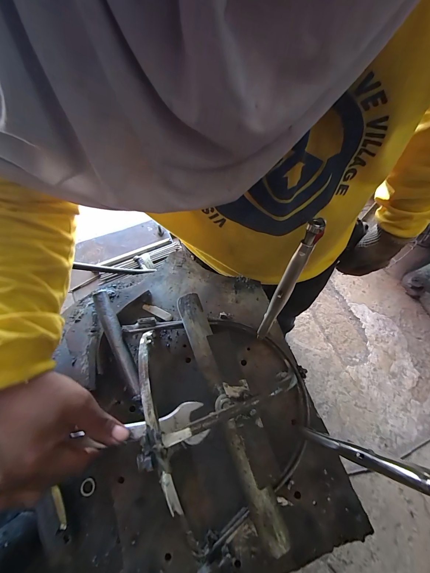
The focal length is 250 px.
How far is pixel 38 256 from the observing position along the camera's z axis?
258 mm

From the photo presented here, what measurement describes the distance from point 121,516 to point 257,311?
302mm

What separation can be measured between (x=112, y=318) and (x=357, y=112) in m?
0.338

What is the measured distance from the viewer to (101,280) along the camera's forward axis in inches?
27.64

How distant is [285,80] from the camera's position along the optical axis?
13.9 centimetres

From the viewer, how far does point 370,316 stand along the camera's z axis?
1266 millimetres

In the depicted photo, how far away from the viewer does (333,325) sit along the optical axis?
1.247 metres

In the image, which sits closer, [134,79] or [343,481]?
[134,79]

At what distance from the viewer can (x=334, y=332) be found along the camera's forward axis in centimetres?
123.4

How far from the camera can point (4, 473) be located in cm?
20.6

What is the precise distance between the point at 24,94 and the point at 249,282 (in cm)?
31.5

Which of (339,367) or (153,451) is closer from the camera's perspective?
(153,451)

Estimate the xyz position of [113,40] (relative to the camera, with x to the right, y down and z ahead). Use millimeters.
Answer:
(-53, -129, 132)

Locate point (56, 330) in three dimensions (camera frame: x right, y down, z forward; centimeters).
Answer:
(-16.5, 4.6, 26.3)

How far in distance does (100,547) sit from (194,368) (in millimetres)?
232

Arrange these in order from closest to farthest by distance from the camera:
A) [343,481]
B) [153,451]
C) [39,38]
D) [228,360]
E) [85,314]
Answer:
[39,38] < [153,451] < [228,360] < [343,481] < [85,314]

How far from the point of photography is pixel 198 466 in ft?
1.038

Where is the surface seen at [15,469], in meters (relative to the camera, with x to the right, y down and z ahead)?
(-0.162, 0.149, 0.205)

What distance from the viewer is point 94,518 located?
314mm

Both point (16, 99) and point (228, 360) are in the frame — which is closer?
point (16, 99)

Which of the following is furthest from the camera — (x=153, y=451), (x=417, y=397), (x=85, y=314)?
(x=417, y=397)

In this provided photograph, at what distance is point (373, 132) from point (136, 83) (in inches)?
6.96

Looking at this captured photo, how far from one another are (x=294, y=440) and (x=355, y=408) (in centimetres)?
99.6
